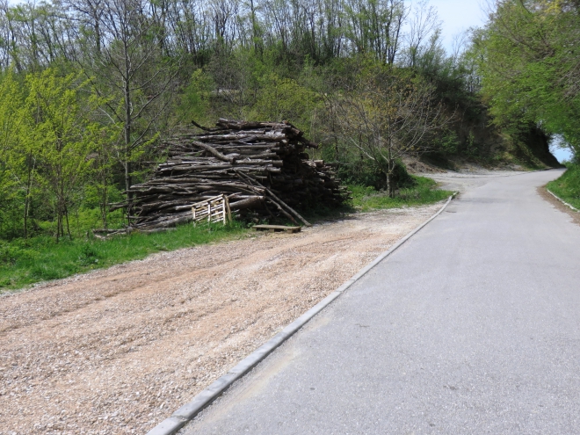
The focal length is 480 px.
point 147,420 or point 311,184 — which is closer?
point 147,420

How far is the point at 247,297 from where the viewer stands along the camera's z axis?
23.5 feet

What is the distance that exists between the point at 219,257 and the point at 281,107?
22250mm

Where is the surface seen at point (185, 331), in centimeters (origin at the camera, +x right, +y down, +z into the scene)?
(-123, 135, 566)

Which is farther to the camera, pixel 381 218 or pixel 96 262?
pixel 381 218

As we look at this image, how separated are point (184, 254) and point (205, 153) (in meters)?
7.85

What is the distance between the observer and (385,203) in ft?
78.0

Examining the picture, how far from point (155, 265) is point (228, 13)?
167ft

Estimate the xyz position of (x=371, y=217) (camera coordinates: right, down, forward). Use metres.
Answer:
(3.25, 0.00, 19.14)

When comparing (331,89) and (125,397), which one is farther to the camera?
(331,89)

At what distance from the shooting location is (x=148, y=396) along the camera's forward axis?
396cm

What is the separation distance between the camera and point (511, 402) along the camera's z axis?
12.3ft

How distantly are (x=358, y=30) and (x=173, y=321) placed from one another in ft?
183

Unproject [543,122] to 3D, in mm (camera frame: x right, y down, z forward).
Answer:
(19902, -7450, 37562)

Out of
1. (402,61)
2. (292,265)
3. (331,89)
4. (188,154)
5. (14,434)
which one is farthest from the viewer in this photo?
(402,61)

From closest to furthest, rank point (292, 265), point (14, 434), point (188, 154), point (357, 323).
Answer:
point (14, 434) < point (357, 323) < point (292, 265) < point (188, 154)

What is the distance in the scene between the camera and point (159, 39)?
18.5 metres

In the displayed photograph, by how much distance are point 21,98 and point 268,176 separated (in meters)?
7.83

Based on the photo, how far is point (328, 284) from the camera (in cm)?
789

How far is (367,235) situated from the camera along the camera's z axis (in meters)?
14.0

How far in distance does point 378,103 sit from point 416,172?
19.2 meters

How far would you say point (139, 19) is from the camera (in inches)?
701

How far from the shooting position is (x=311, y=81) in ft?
122
